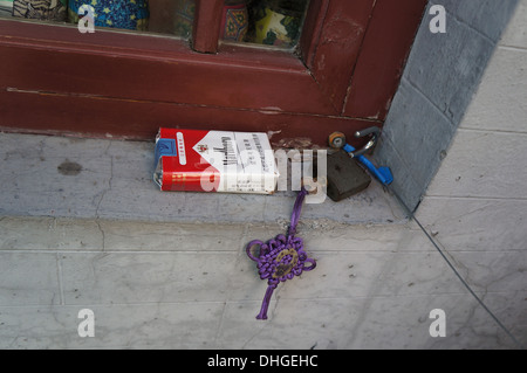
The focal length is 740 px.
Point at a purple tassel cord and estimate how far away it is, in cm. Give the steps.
Position in the image: (281, 257)
Edge pixels: (258, 318), (306, 191)
Apparent size = √((306 - 258)² + (318 - 191)²) = 136 px
True size ≈ 9.7 cm
Distance from the camera = focal length · true size / apparent size = 740 · 9.7 / 136 = 52.8 cm
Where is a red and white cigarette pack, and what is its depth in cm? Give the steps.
Position in the image: (214, 161)
Edge pixels: (155, 157), (275, 166)
Apparent size = √((275 - 155)² + (166 - 157)²) = 120 px
True size ≈ 8.4 cm
Distance from the camera = focal length · true size / apparent size = 740 · 8.4 / 120 = 51.8 cm
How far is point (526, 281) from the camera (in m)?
0.625
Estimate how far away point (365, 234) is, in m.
0.545
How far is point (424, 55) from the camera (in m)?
0.519
